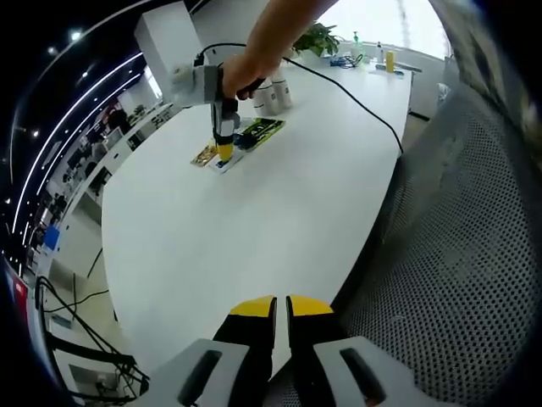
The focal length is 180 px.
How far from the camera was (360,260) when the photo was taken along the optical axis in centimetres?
17.0

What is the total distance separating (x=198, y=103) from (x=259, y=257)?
0.757 ft

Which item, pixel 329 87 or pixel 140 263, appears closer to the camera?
pixel 140 263

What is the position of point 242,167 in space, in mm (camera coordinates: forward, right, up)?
(304, -65, 82)

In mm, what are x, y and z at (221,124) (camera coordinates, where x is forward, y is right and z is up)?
(244, -91, 140)

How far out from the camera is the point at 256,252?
20.4 cm

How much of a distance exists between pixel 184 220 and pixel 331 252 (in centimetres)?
23.0

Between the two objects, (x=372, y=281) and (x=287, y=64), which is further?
(x=287, y=64)

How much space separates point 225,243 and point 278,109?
0.355 m

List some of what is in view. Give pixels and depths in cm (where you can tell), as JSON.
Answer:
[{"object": "black cable", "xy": [356, 102]}, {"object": "green packet", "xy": [262, 131], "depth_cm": 35.8}, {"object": "white table", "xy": [254, 220], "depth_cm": 23.1}, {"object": "grey mesh chair", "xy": [457, 254]}]

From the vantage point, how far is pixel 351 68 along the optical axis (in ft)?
2.194

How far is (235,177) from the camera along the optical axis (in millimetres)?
292

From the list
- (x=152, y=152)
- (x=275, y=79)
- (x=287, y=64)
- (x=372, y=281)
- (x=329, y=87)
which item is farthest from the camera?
(x=287, y=64)

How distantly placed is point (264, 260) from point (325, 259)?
67mm

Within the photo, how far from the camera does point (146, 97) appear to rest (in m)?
3.390

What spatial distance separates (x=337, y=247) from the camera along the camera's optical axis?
0.602ft

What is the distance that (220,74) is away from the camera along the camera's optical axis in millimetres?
189

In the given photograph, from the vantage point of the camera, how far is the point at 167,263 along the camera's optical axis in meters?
0.225
